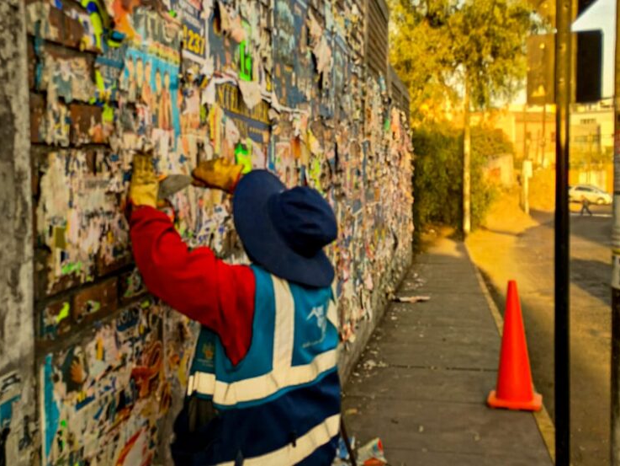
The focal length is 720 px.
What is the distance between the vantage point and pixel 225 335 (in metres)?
2.17

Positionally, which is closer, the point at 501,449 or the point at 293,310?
the point at 293,310

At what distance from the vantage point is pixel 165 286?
6.88ft

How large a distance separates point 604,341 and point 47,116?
26.1 feet

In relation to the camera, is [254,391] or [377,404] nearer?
[254,391]

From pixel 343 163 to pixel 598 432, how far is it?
305cm

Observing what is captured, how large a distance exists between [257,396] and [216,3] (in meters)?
1.76

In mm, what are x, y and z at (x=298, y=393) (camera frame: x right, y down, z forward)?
(-38, 522, 2344)

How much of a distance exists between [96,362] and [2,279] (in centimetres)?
56

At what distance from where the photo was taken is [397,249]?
12.2m

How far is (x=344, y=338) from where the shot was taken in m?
6.15

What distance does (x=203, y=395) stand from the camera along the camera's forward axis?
2.25 m

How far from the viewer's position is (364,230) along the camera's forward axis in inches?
316

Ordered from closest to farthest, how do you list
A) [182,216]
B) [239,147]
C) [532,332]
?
[182,216], [239,147], [532,332]

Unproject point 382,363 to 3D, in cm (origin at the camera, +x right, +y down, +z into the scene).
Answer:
(73, 131, 725)

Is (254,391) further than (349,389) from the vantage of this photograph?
No

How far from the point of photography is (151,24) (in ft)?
8.14

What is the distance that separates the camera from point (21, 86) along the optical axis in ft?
5.69

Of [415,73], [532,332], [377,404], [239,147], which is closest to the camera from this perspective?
[239,147]

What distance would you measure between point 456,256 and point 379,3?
888 cm

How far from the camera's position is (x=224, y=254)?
3.39m

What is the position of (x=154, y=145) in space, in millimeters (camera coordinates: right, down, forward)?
(-541, -304, 2504)

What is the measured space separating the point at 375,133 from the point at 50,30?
7540 mm
